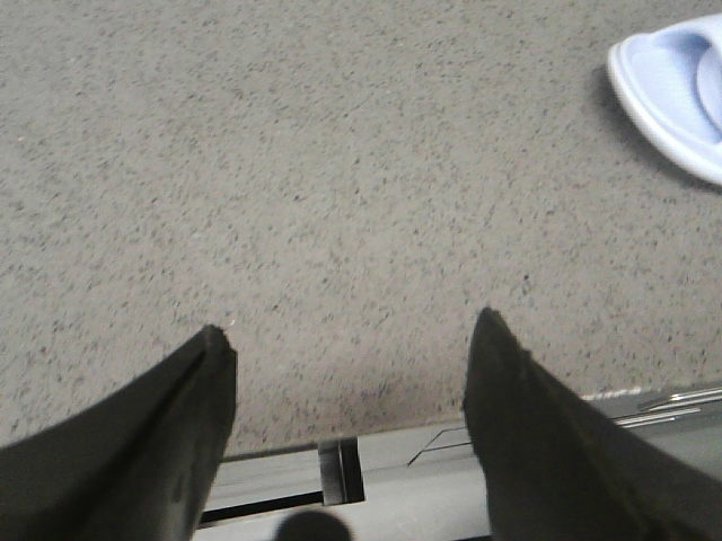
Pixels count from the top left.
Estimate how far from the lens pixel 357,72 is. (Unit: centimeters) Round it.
Close to 34 centimeters.
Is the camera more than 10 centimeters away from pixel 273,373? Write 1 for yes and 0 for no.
1
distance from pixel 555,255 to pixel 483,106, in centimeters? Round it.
10 centimeters or so.
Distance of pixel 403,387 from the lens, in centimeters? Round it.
26 centimeters, roughly.
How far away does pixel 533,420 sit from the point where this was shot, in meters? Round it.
Its depth is about 0.09 meters.
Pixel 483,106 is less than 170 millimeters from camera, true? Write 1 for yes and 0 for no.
0
